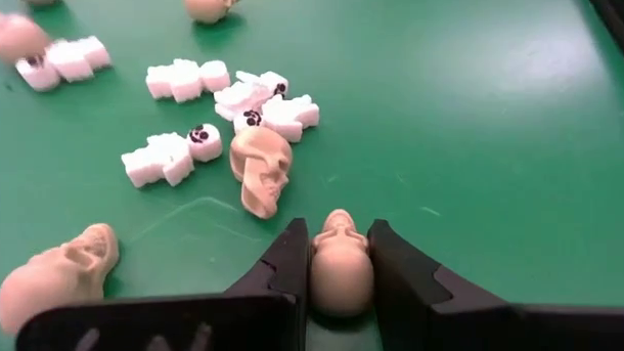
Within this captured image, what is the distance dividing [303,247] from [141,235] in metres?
0.051

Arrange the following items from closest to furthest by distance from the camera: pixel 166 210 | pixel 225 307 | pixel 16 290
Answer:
pixel 225 307
pixel 16 290
pixel 166 210

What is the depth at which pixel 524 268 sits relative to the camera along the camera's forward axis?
0.102 m

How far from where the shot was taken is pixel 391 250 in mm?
83

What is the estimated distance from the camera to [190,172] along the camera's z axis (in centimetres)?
11.1

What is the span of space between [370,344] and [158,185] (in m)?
0.081

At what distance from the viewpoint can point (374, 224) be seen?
0.334 ft

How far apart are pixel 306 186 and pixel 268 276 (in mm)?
47

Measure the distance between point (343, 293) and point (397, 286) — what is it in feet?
0.055

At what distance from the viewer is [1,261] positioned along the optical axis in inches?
3.76

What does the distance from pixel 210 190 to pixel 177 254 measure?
0.023 m

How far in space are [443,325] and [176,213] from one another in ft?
0.267

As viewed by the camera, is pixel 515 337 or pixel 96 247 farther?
pixel 96 247

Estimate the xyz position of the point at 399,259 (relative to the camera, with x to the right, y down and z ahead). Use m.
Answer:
(0.021, 0.020, 0.078)

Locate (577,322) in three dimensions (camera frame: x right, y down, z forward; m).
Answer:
(0.029, 0.016, 0.035)

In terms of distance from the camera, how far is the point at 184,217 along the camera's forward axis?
0.102 meters

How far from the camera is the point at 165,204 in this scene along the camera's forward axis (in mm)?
104

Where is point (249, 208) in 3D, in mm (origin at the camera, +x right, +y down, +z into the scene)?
(-19, 10, 101)

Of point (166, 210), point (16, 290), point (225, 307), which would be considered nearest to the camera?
point (225, 307)

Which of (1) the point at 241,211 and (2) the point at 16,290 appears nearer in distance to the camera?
(2) the point at 16,290

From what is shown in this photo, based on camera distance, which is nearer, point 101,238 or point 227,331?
point 227,331

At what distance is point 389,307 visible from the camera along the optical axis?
0.257 ft

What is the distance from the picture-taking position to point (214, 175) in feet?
0.368
